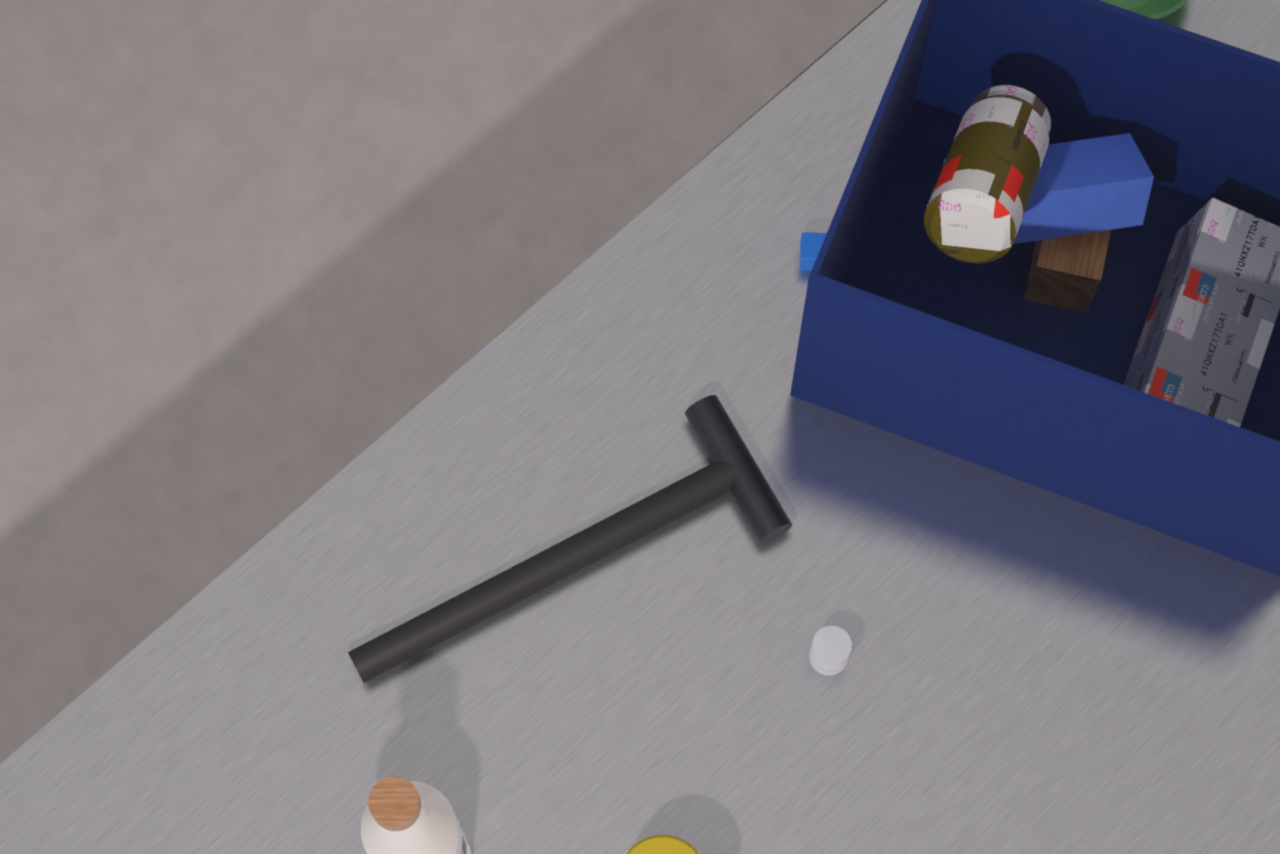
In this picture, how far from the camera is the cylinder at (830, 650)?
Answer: 164cm
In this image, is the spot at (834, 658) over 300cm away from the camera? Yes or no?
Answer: no
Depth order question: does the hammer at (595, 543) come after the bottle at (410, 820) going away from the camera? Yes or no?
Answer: yes
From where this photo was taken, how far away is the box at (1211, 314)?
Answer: 167cm
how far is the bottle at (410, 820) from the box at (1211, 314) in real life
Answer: 67cm
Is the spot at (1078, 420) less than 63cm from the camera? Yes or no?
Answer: no
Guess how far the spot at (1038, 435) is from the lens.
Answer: 162cm
